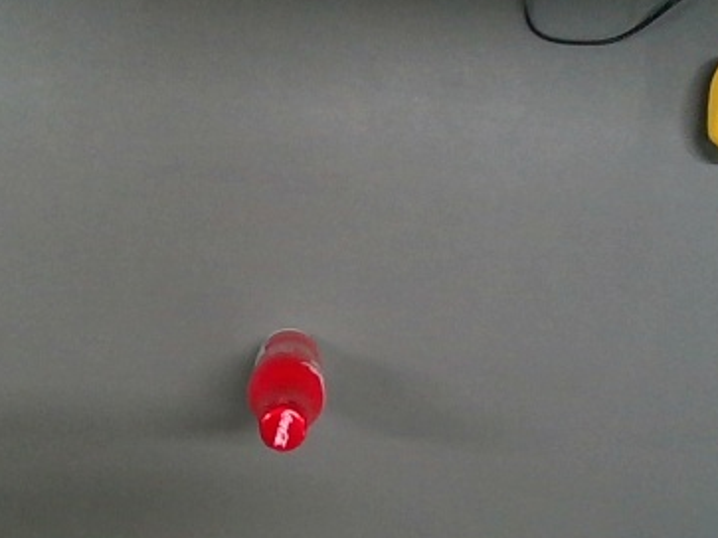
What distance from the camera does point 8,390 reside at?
600 mm

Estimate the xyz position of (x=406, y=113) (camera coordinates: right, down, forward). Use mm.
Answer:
(36, -122, 609)

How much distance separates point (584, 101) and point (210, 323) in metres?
0.346

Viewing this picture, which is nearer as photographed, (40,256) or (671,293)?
(40,256)

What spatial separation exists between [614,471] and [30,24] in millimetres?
595

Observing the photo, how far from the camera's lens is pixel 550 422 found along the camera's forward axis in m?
0.643

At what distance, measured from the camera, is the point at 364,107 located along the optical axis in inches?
23.84

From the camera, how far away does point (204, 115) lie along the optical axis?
1.951 ft

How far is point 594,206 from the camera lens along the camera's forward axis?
62.9cm

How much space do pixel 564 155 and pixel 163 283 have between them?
337mm

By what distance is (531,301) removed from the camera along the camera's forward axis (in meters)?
0.632

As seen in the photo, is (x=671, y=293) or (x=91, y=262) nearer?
(x=91, y=262)

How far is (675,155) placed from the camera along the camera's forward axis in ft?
2.071

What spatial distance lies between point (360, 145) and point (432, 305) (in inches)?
5.55

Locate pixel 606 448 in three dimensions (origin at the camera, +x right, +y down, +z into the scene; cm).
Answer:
(20.8, 15.2, 64.9)

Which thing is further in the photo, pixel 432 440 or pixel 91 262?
pixel 432 440

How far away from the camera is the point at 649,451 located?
0.653m

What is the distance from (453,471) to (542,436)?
80 millimetres

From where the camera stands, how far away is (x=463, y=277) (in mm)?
625

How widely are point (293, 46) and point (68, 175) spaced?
0.666ft

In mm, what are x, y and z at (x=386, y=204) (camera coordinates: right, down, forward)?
(21, -51, 614)
